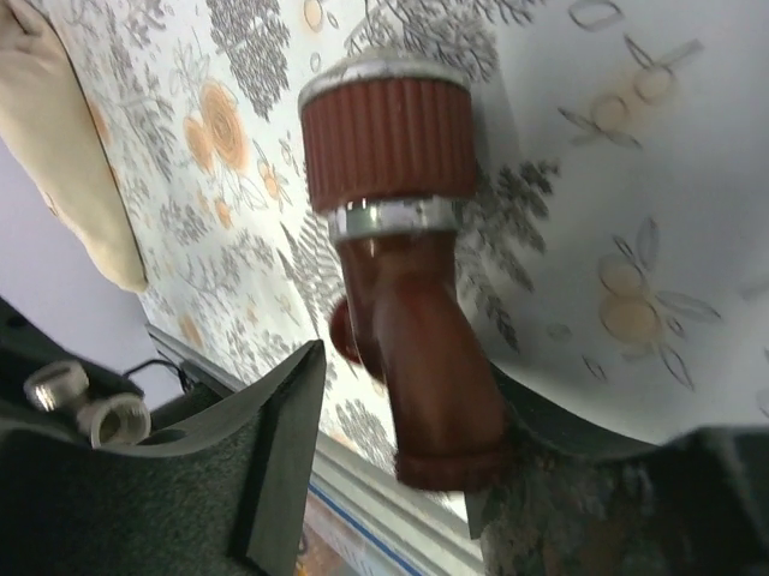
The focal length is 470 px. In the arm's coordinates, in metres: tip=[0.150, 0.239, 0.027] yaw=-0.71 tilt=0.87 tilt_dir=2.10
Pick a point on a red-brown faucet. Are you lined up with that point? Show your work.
Red-brown faucet: at (386, 114)
Going straight down, the gripper lands at: (427, 327)
Gap right in the picture ≈ 0.013 m, ignoring height (the point only appears left of the landing spot because of the viewpoint)
Gap up in the picture ≈ 0.077 m
Picture right, in the arm's axes = (cos(yaw), sin(yaw)) = (cos(-0.71), sin(-0.71)) = (0.758, -0.652)
Picture up, in the arm's axes = (-sin(yaw), cos(yaw)) = (0.652, 0.758)
Move = gap right × picture right + gap up × picture up = 0.013 × (0.758, -0.652) + 0.077 × (0.652, 0.758) = (0.060, 0.050) m
New position = tip + move = (0.150, 0.239) + (0.060, 0.050) = (0.210, 0.289) m
Distance to move = √(0.060² + 0.050²) = 0.078 m
Lined up (within 0.02 m)? 0.078 ≥ 0.02, so no
